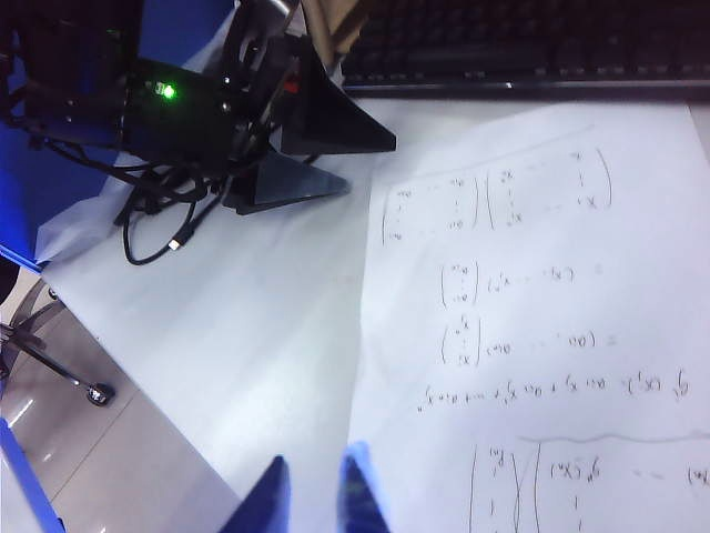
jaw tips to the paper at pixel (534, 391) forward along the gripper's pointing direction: 13.1 cm.
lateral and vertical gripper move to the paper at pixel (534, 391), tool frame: 9.6 cm to the right, 11.3 cm down.
